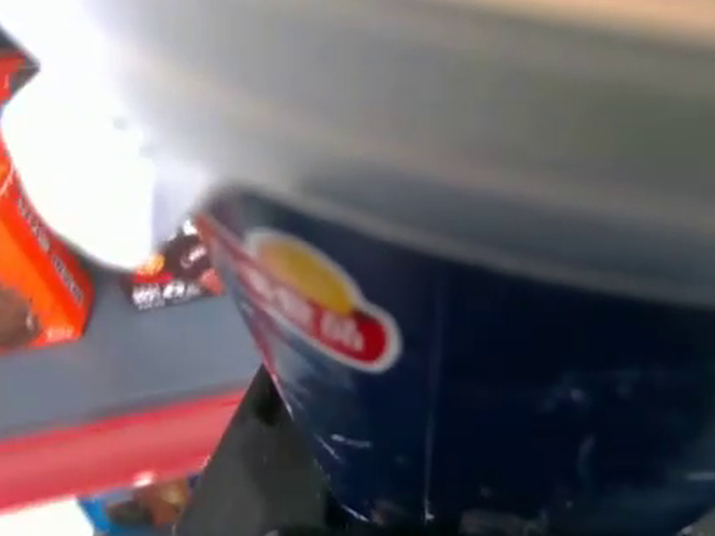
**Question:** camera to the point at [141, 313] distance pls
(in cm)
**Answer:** Approx. 34.6 cm.

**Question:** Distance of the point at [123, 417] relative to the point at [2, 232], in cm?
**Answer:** Approx. 10.4 cm.

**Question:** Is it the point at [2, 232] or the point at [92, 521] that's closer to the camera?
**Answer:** The point at [2, 232].

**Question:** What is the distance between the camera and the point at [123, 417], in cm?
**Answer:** Approx. 29.7 cm.

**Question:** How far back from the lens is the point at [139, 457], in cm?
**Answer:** Approx. 30.0 cm.

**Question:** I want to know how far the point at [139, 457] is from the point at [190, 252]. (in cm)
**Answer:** Approx. 11.0 cm.

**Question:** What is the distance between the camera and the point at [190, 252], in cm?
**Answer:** Approx. 33.0 cm.

